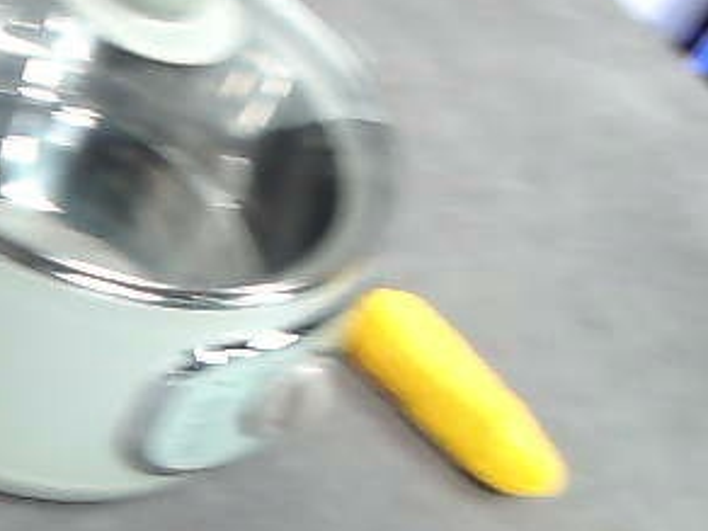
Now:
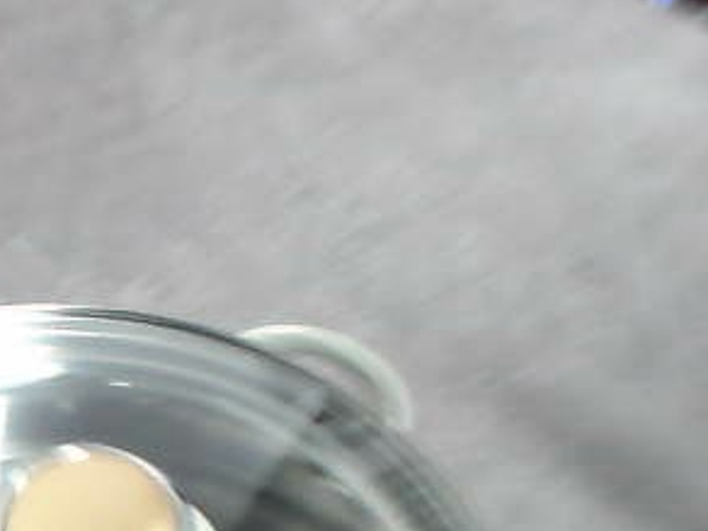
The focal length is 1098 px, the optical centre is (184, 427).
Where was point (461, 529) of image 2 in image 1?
[384, 139]
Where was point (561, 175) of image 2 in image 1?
[539, 113]
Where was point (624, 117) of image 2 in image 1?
[602, 99]
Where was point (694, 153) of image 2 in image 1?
[645, 141]
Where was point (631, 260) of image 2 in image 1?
[569, 181]
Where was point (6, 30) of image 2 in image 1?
out of view
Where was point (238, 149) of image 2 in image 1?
out of view
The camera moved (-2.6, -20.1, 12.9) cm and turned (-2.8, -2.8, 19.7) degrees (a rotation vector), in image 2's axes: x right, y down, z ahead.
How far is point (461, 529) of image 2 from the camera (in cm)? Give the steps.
In image 1: (384, 139)
Lens distortion: small
Corrected for the turn = (384, 139) rotated by (2.8, 2.8, -19.7) degrees = (321, 18)
Disparity in y = 18 - 529 = -511 px
Pixels from centre = 18 - 427 = -409 px
Depth = (focal length * move down - pixels from centre * move ahead) / disparity = (1098 * (-20.1) - (-409) * 12.9) / (-511) = (-22069.8 - (-5276.1)) / (-511) = -16793.7 / (-511) = 32.9 cm
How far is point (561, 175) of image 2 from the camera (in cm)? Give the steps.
In image 1: (539, 113)
Lens distortion: small
Corrected for the turn = (539, 113) rotated by (2.8, 2.8, -19.7) degrees = (464, -65)
Disparity in y = -65 - 175 = -240 px
Pixels from centre = -65 - 427 = -492 px
Depth = (focal length * move down - pixels from centre * move ahead) / disparity = (1098 * (-20.1) - (-492) * 12.9) / (-240) = (-22069.8 - (-6346.8)) / (-240) = -15723 / (-240) = 65.5 cm
